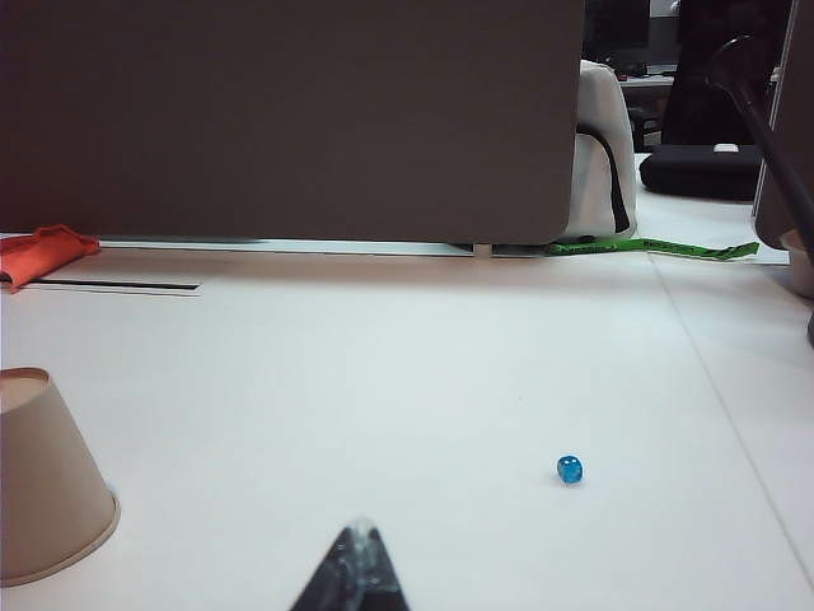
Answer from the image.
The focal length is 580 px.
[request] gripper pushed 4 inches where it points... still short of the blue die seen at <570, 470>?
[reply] yes
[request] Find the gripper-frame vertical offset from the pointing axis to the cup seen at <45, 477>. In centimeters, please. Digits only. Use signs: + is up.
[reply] -15
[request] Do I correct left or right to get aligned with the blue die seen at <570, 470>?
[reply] right
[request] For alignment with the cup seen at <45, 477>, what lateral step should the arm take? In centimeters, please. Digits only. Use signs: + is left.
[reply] +18
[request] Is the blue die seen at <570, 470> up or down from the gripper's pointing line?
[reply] down
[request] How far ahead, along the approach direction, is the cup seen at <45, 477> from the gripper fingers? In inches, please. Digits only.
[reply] 5
